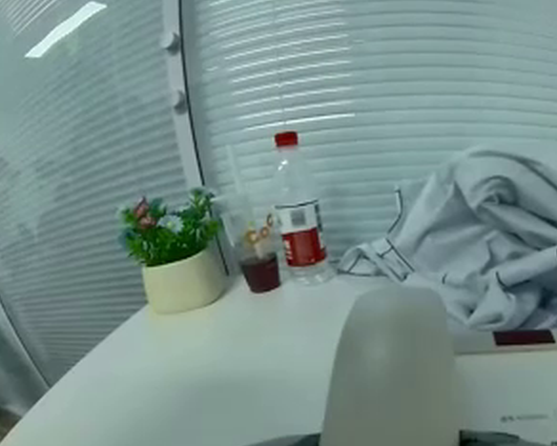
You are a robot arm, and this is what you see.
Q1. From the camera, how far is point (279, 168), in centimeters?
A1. Estimated at 43.3cm.

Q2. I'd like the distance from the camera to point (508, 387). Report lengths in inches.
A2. The depth is 3.7in.

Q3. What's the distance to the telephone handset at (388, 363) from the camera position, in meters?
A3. Estimated at 0.089m.

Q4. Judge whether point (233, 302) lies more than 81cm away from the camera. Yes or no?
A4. No.

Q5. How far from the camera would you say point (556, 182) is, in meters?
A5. 0.232m, roughly.

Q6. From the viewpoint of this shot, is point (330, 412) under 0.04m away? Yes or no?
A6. No.

